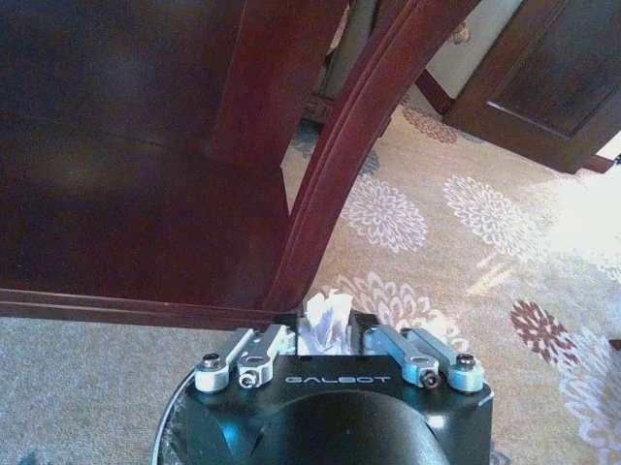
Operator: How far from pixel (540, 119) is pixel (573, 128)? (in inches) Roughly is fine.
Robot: 7 in
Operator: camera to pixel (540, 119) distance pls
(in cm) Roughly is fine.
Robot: 176 cm
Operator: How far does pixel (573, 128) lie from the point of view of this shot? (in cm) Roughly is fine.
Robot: 179 cm
